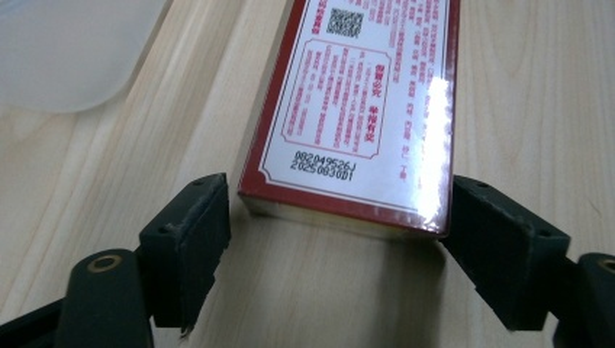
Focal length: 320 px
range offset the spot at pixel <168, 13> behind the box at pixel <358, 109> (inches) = 1.6
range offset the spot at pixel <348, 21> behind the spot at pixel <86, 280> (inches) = 2.0
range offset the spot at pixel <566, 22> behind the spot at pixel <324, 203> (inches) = 2.3
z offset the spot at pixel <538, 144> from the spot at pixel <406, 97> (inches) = 1.0
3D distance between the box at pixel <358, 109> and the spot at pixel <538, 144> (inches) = 3.1
